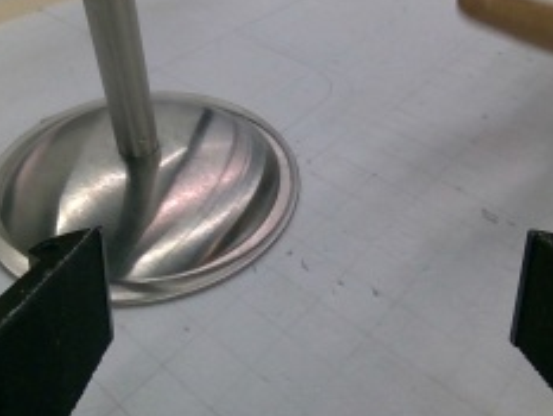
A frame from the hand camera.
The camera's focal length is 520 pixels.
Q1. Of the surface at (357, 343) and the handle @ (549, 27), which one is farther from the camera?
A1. the handle @ (549, 27)

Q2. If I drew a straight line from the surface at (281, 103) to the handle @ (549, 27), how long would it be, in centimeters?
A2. 13.8 centimeters

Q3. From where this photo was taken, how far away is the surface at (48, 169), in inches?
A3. 9.6 inches

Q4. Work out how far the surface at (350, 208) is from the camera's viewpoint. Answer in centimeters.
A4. 24.1 centimeters

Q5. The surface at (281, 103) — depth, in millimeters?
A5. 302 millimeters

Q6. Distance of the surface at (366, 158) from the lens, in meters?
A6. 0.269 meters

